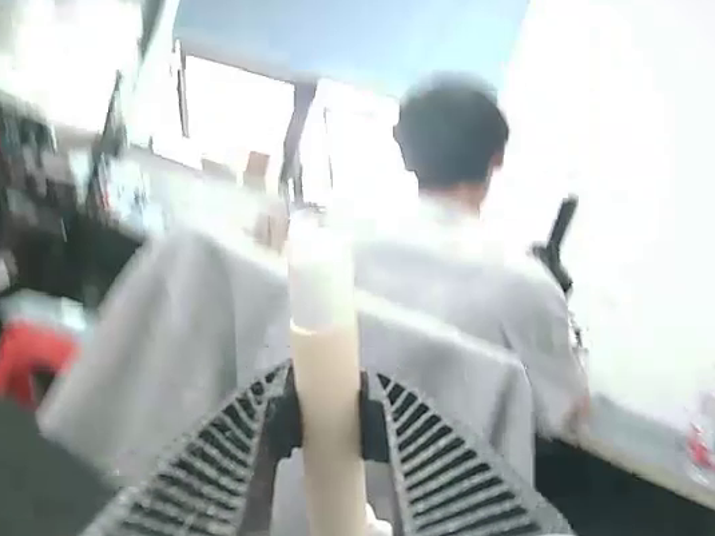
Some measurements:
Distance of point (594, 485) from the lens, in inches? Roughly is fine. 52
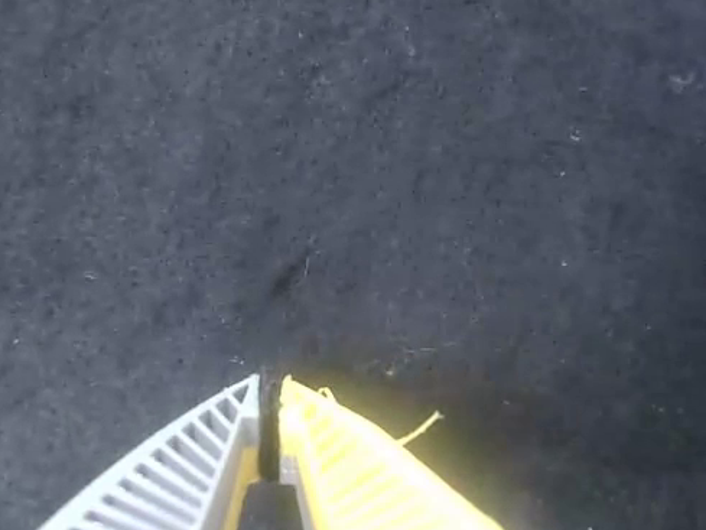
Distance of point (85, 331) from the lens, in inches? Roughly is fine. 5
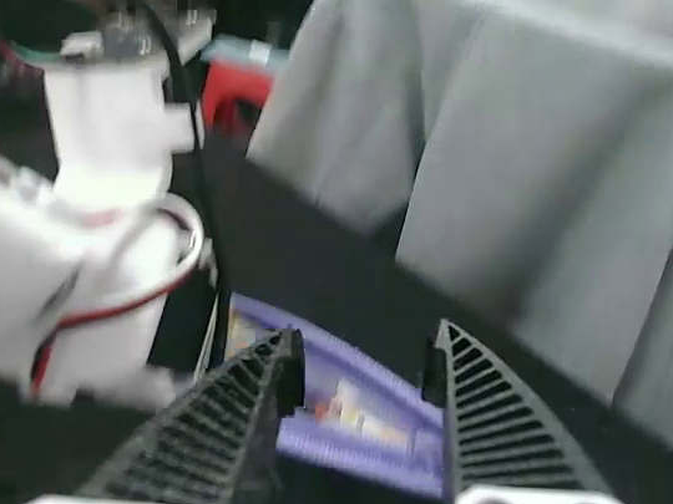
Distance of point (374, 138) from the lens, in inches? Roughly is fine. 25
